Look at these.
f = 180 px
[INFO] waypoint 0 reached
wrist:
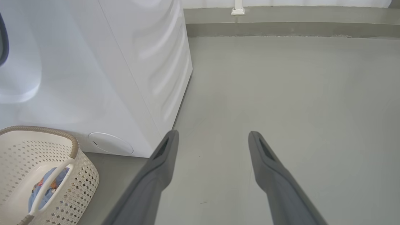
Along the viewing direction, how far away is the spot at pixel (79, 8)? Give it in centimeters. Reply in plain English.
The distance from the camera to the spot at pixel (79, 8) is 20.1 centimetres.
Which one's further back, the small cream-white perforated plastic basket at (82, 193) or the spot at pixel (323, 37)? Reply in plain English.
Comparing the small cream-white perforated plastic basket at (82, 193) with the spot at pixel (323, 37), the object at greater depth is the spot at pixel (323, 37).
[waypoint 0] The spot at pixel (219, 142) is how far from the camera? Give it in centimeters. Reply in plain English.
The distance from the camera to the spot at pixel (219, 142) is 46.3 centimetres.
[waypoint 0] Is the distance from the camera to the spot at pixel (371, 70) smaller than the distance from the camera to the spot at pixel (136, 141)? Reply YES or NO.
NO
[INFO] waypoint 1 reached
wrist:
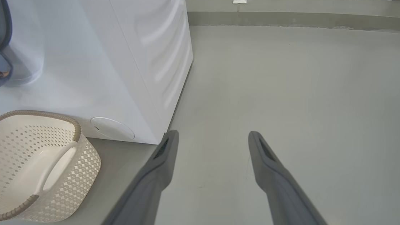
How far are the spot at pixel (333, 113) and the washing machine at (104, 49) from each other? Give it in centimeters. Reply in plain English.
A string stretched from the spot at pixel (333, 113) to the washing machine at (104, 49) would measure 54.9 centimetres.
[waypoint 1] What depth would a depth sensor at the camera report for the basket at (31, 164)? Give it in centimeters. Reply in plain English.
The basket at (31, 164) has a depth from the camera of 49.9 centimetres.
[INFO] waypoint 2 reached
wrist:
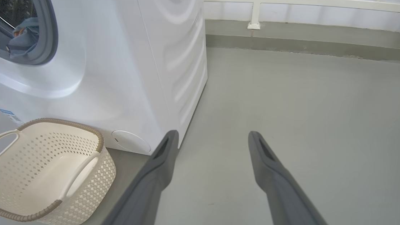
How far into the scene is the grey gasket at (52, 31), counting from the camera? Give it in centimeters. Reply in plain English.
Looking through the camera, the grey gasket at (52, 31) is about 29.2 centimetres away.
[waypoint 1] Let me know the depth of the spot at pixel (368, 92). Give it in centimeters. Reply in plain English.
Relative to the camera, the spot at pixel (368, 92) sits at a depth of 48.9 centimetres.
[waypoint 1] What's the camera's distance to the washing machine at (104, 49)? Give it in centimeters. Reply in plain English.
The distance from the camera to the washing machine at (104, 49) is 24.9 centimetres.
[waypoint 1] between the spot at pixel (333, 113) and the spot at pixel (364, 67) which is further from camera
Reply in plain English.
For the spot at pixel (333, 113) versus the spot at pixel (364, 67), the deeper object is the spot at pixel (364, 67).
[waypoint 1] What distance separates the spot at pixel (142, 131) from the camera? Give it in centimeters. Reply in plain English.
The spot at pixel (142, 131) is at a depth of 41.8 centimetres.
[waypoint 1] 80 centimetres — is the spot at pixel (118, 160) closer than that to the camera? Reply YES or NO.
YES
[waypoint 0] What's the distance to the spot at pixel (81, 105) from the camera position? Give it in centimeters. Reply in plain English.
From the lens, the spot at pixel (81, 105) is about 32.5 centimetres away.
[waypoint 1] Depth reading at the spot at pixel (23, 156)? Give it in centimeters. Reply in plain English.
The distance between the lens and the spot at pixel (23, 156) is 48.8 centimetres.
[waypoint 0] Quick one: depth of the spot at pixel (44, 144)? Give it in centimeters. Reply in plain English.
By my estimate, the spot at pixel (44, 144) is 45.6 centimetres from the camera.
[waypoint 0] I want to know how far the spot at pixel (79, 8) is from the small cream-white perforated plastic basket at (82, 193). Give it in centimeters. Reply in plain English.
A string stretched from the spot at pixel (79, 8) to the small cream-white perforated plastic basket at (82, 193) would measure 36.4 centimetres.
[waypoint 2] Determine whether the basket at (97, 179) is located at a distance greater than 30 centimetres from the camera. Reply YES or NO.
YES
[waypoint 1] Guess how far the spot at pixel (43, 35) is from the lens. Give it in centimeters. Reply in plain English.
By my estimate, the spot at pixel (43, 35) is 24.5 centimetres from the camera.
